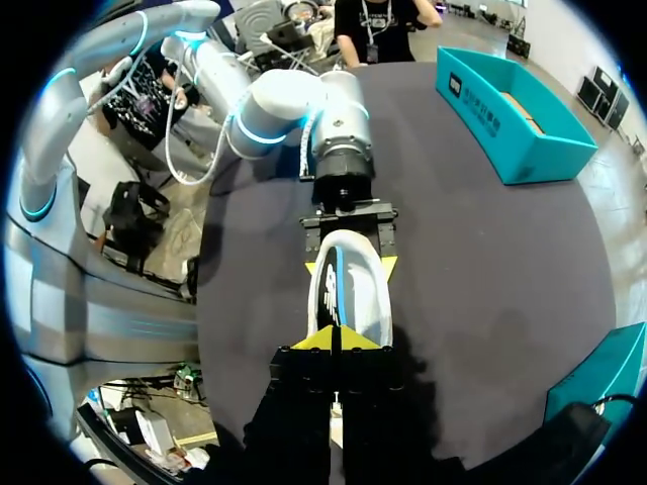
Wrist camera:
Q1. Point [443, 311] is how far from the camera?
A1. It's roughly 26.9 centimeters from the lens.

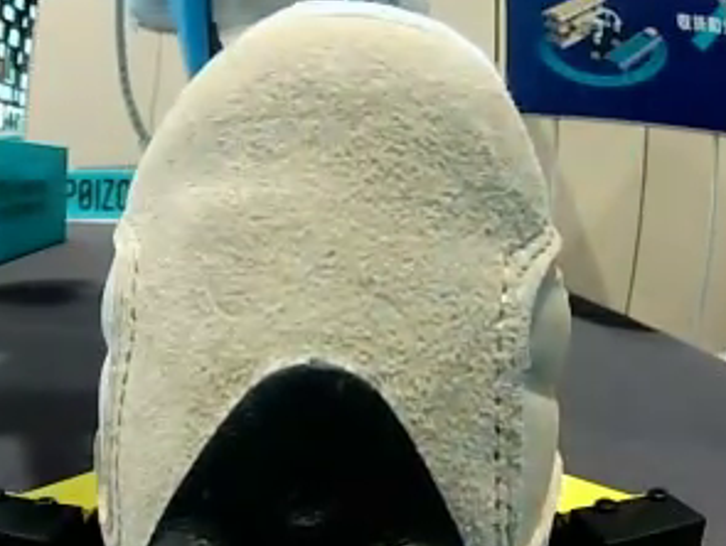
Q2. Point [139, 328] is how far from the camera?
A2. It's roughly 6.0 centimeters from the lens.

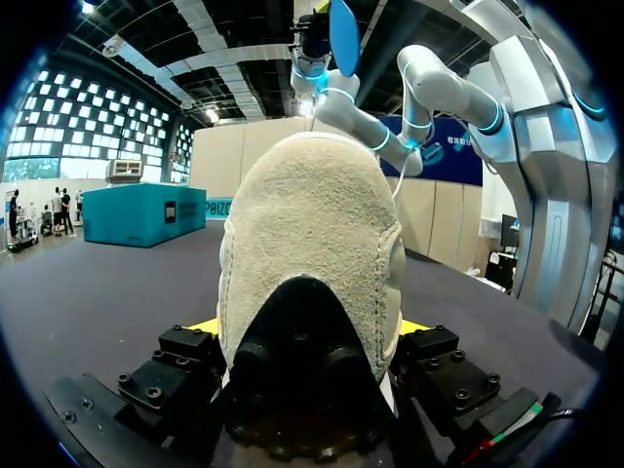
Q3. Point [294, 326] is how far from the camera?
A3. It's roughly 5.0 centimeters from the lens.

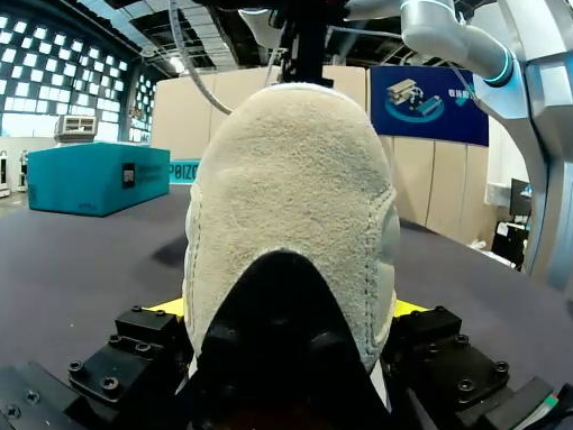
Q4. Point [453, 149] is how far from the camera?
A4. It's roughly 198.5 centimeters from the lens.

